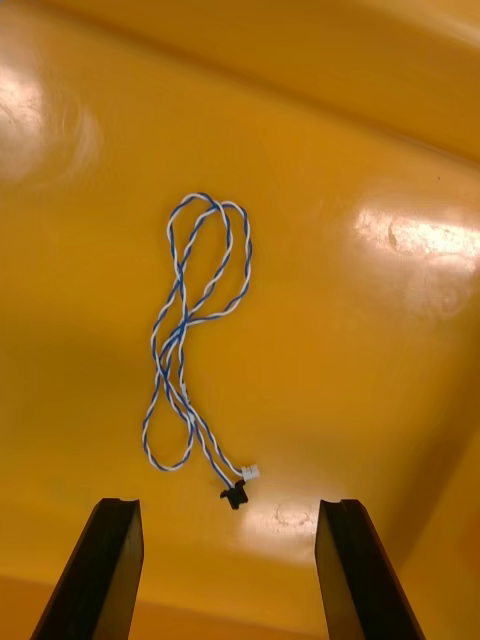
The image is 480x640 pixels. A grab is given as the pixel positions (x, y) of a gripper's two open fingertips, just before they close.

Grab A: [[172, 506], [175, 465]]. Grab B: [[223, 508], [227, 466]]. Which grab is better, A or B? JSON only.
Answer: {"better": "B", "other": "misses"}

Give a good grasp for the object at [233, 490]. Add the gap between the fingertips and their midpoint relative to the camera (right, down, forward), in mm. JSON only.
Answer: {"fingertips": [[227, 515], [241, 460]], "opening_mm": 33, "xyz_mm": [1, 85, 198]}

